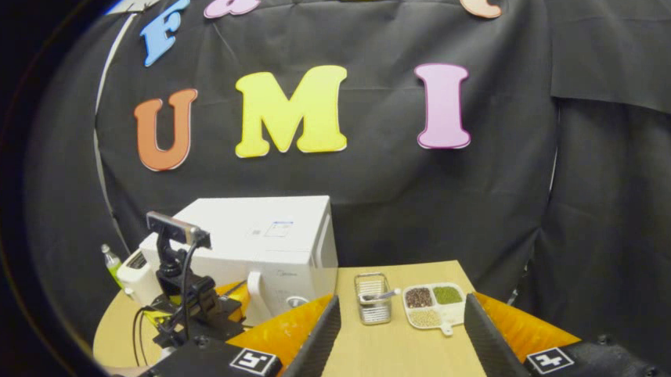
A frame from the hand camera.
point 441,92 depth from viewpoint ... 64 cm.
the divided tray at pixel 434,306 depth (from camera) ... 49 cm.
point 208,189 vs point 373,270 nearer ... Point 373,270.
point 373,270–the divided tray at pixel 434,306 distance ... 24 cm.
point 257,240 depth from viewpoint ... 45 cm.
